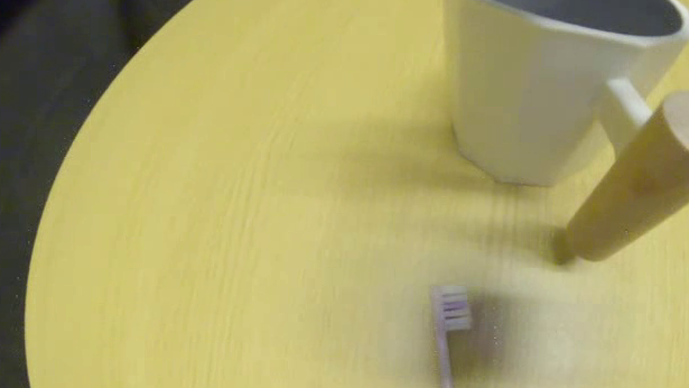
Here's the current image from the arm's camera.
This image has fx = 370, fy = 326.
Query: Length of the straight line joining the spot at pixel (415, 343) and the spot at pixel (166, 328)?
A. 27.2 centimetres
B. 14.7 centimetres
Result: B
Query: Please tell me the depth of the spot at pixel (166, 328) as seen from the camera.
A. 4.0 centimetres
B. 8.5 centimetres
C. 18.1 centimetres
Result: C
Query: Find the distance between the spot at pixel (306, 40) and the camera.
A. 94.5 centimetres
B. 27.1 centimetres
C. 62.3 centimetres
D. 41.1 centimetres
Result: B
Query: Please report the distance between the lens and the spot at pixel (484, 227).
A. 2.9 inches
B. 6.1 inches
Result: B
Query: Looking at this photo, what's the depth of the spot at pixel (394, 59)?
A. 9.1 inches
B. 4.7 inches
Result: A
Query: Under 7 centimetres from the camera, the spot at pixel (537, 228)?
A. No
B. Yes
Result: A
